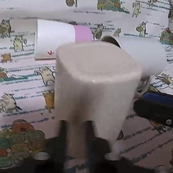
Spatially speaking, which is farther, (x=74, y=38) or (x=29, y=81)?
(x=74, y=38)

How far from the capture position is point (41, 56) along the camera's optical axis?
28.9 cm

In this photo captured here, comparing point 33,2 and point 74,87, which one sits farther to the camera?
point 33,2

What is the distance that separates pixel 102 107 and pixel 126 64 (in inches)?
1.49

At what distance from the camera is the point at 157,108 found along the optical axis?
0.416 feet

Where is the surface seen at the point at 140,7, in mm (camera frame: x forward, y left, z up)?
(407, -158, 225)

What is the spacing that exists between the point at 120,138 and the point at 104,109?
90 mm

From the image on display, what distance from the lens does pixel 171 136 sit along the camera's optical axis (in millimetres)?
201

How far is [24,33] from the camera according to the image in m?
0.32

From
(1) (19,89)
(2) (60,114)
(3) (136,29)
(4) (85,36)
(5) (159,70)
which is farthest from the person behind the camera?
(3) (136,29)

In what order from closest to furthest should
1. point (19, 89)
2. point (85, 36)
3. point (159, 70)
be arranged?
1. point (19, 89)
2. point (159, 70)
3. point (85, 36)

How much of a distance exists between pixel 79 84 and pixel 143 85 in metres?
0.20

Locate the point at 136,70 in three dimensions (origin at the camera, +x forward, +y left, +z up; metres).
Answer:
(0.120, -0.039, 0.012)

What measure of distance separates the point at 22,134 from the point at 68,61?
0.370ft

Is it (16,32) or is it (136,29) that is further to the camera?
(136,29)

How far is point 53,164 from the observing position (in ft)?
0.25

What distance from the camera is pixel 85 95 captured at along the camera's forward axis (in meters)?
0.11

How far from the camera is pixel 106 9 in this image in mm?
367

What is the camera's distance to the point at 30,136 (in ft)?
0.57

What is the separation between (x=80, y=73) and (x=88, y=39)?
209 millimetres

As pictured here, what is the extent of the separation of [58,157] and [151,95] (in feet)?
0.36

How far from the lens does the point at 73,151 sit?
155 millimetres

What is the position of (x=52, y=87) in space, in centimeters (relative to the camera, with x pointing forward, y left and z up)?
(25.0, 5.2, -0.2)
